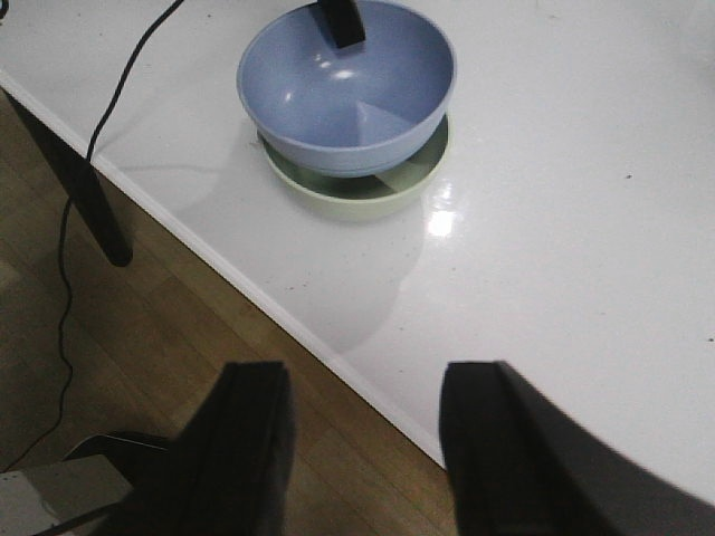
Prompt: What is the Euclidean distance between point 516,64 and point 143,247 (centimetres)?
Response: 98.5 centimetres

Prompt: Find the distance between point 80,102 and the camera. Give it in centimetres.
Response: 46.1 centimetres

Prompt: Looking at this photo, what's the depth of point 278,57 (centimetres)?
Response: 38.3 centimetres

